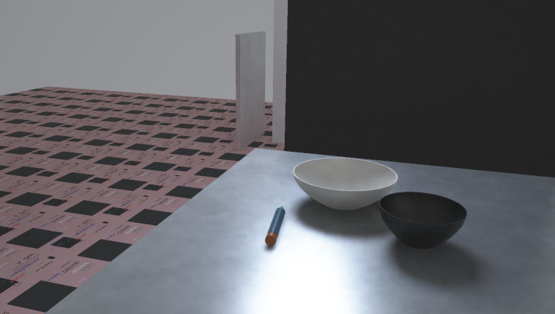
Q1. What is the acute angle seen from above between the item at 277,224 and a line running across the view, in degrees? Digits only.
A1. 82

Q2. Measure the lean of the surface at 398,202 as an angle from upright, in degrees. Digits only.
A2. 21

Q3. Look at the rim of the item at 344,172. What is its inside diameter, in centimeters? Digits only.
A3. 15.0

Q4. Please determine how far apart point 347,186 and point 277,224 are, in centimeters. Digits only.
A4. 19.2

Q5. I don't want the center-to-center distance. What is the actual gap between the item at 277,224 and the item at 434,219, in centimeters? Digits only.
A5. 12.8

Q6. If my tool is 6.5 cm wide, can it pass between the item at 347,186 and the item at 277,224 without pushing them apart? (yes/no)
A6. no

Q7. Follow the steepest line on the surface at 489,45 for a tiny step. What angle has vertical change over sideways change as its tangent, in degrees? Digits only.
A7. 90

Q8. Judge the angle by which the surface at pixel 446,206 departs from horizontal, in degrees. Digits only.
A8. 72

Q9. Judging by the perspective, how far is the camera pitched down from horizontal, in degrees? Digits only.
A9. 17

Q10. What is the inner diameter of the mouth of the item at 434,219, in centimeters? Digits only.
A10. 10.2

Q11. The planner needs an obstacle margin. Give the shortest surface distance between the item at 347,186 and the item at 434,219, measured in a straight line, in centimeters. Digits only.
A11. 2.1

